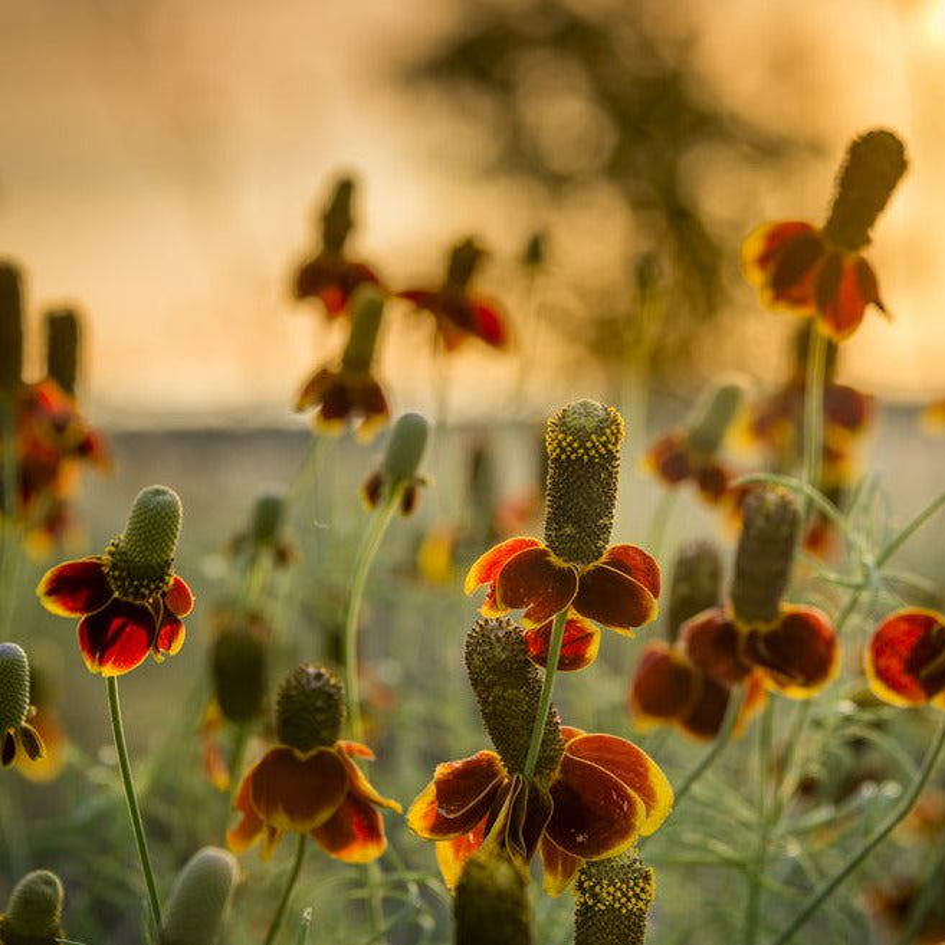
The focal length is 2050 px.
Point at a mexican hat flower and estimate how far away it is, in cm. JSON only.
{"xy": [560, 788], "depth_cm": 40.0}
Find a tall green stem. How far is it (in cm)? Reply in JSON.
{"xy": [358, 599], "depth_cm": 50.4}
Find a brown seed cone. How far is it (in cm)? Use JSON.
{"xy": [581, 479], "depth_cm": 39.1}
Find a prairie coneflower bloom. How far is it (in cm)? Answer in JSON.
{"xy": [573, 538], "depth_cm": 39.9}
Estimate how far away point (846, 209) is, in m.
0.540
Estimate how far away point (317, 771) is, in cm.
43.9
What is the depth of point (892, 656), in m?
0.485
